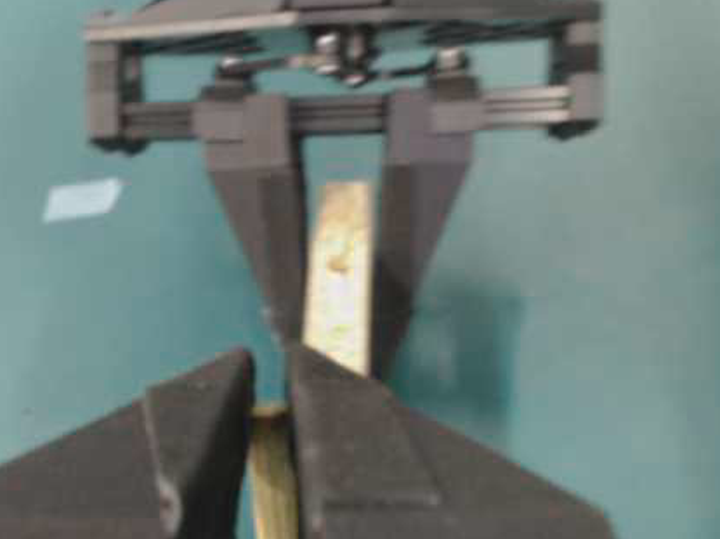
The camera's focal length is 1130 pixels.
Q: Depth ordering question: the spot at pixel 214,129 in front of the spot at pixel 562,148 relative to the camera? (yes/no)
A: yes
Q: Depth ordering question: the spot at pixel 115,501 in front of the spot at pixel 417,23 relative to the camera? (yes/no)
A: yes
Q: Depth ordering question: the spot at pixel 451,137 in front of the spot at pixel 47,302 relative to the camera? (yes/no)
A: yes
